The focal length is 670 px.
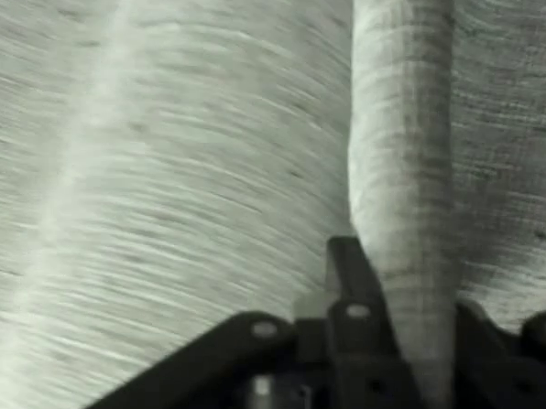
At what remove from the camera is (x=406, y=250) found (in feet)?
0.45

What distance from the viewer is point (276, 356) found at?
117 millimetres

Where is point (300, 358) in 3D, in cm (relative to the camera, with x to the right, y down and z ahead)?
(0.5, 2.8, 12.2)

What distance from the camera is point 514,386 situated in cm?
10.0

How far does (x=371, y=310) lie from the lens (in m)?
0.13

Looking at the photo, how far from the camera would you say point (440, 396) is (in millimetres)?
112

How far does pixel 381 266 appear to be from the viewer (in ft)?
0.46

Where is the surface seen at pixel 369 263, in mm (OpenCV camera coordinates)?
(21, 13, 147)

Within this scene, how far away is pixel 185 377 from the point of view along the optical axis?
10.6 cm

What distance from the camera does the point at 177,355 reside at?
0.11 meters

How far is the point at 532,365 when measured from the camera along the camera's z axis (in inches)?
4.13
